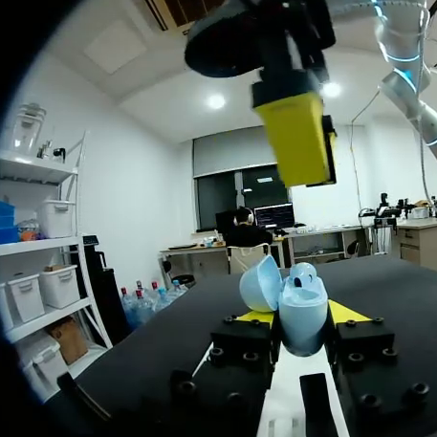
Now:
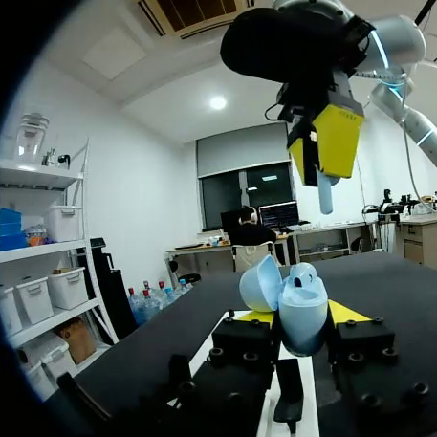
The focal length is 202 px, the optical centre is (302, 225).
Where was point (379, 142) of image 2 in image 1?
[376, 146]
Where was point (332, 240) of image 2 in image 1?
[327, 243]
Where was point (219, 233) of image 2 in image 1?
[213, 234]
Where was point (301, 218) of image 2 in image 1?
[297, 220]
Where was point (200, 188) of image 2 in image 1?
[195, 188]
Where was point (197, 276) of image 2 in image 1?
[191, 277]
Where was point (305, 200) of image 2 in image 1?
[301, 202]
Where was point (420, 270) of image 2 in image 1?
[422, 271]
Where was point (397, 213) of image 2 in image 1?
[394, 217]
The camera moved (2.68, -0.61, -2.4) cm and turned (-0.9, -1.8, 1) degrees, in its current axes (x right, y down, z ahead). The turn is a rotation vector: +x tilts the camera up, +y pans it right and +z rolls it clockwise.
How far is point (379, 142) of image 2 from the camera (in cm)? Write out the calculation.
Same point in image 1: (376, 146)
Lens distortion: too large to triangulate
Depth ≈ 279.8 cm
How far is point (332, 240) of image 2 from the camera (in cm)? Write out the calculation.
Same point in image 1: (327, 243)
Lens distortion: small
Without the rotation = (327, 243) rotated by (0.9, 1.8, -1) degrees = (334, 239)
Disparity in x = 334 − 332 = 2 px, too small to triangulate
Depth ≈ 284.8 cm
